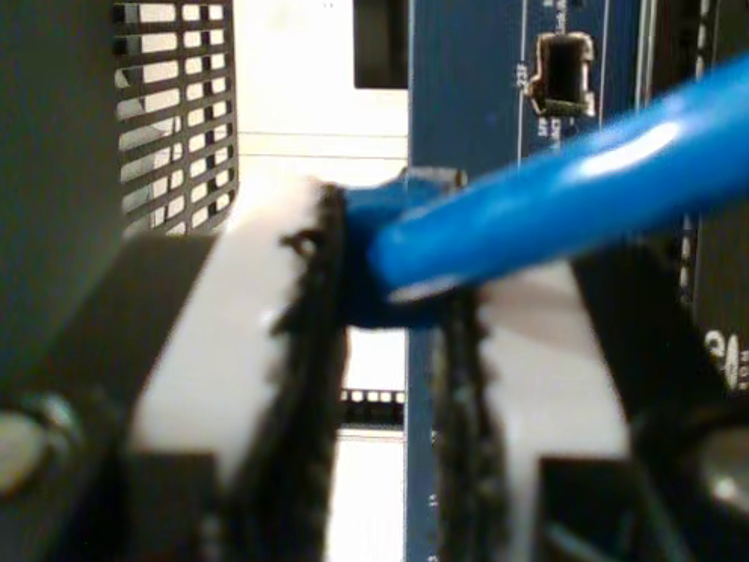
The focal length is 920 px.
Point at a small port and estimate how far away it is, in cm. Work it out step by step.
Position in the image: (560, 92)
Edge pixels: (560, 33), (560, 115)
Size in the image = 115 - 33 = 82 px
Real size: about 1.6 cm
Distance = focal length * real size / size in the image = 920 * 1.6 / 82 = 18.0 cm
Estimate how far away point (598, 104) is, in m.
0.18
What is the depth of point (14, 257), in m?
0.34
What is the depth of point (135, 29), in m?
0.43
